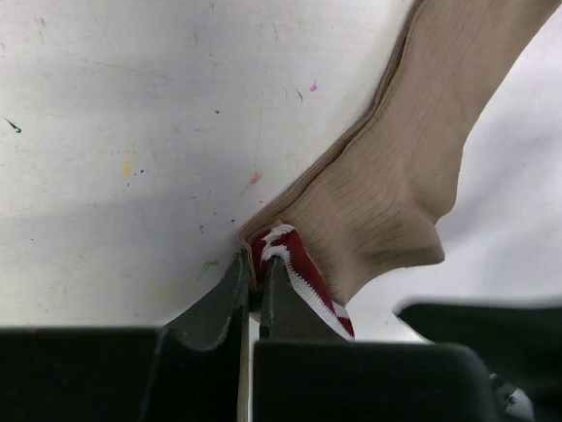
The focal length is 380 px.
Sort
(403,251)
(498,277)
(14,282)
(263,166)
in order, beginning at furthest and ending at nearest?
(498,277) > (403,251) > (263,166) > (14,282)

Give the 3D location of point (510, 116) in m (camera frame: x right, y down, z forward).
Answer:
(0.140, -0.058, 0.231)

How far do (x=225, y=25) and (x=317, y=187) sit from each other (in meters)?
0.074

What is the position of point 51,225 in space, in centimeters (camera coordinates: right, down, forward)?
(-7.1, 0.4, 11.5)

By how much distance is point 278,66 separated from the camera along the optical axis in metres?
0.136

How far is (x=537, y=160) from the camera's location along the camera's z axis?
272 millimetres

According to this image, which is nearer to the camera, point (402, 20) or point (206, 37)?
point (206, 37)

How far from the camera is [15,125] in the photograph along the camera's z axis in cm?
10.1

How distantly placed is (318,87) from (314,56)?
0.011 meters

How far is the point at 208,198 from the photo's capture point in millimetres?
141

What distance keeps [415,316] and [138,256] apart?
0.357 feet

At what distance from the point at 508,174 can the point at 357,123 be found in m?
0.151

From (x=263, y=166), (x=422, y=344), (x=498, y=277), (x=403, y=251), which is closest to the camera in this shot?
(x=422, y=344)

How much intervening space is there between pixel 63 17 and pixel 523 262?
1.216 ft

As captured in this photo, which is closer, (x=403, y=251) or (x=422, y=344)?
(x=422, y=344)

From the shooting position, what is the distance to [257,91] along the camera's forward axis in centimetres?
13.5

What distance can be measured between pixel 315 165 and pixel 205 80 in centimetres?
5.9

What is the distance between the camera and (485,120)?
218mm

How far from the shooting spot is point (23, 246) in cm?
11.3

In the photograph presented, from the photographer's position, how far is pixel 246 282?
0.112m

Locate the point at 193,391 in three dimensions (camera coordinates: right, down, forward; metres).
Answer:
(-0.010, 0.021, 0.044)

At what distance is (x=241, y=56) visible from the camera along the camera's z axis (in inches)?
5.02

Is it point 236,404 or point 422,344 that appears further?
point 236,404
